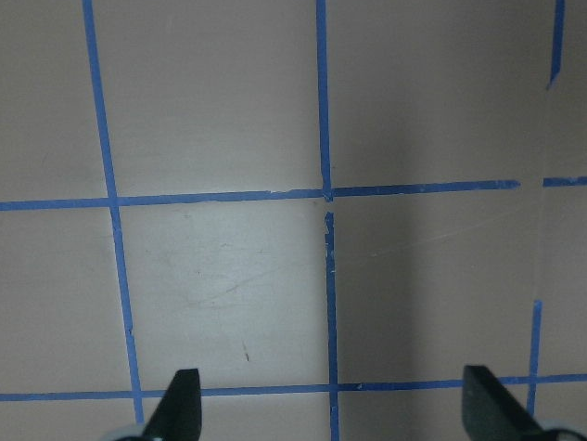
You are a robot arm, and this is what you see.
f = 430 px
Operator: how far away is the spot at (202, 221) from the camera in this shot
Answer in cm. Number only.
Robot: 48.4
Operator: depth of the spot at (53, 350)
Answer in cm. Number only.
Robot: 51.7
Operator: Guess how far the spot at (389, 413) is from the lens. Answer in cm. Number only.
Robot: 52.6
Operator: Please tell me whether the spot at (544, 64) or the spot at (320, 369) is farther from the camera.
Robot: spot at (320, 369)
Operator: I want to know how far the spot at (425, 359) is from the camera. Answer in cm. Number only.
Robot: 51.2
Operator: I want to know how far the spot at (53, 350) is from the spot at (320, 369). Answer in cm. Number only.
Robot: 32.2
